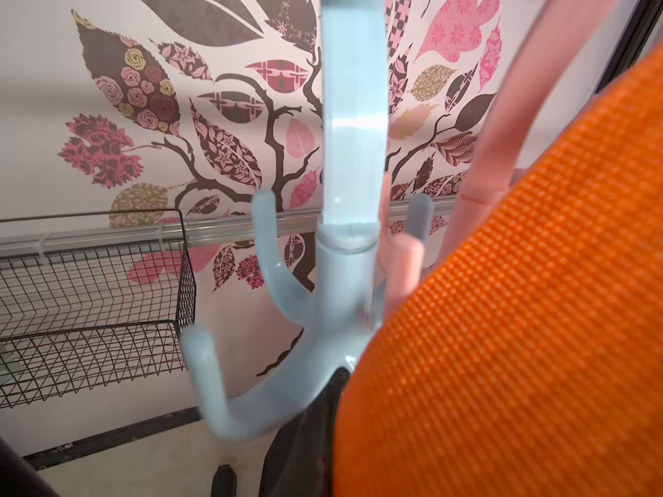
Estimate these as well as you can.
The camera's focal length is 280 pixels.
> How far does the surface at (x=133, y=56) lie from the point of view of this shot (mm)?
It's 305mm away.
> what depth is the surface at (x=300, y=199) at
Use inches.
Approximately 18.9in.
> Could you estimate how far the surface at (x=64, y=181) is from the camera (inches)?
Maybe 13.4in.
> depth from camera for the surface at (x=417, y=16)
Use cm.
Approximately 38.6cm.
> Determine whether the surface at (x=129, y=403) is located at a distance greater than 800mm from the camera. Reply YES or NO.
NO
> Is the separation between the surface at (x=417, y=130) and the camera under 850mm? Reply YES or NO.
YES
